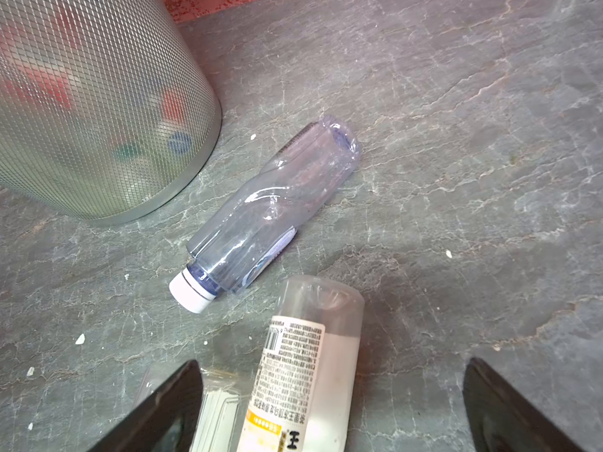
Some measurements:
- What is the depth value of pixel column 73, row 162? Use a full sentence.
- In this image, the depth of pixel column 73, row 162 is roughly 24.8 cm.
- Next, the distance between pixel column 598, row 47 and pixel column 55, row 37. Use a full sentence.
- Going straight from pixel column 598, row 47 to pixel column 55, row 37 covers 44.7 cm.
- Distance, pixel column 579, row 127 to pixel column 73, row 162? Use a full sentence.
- The Euclidean distance from pixel column 579, row 127 to pixel column 73, row 162 measures 42.0 cm.
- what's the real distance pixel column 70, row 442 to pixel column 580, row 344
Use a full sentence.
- The distance separating pixel column 70, row 442 and pixel column 580, row 344 is roughly 36.8 cm.
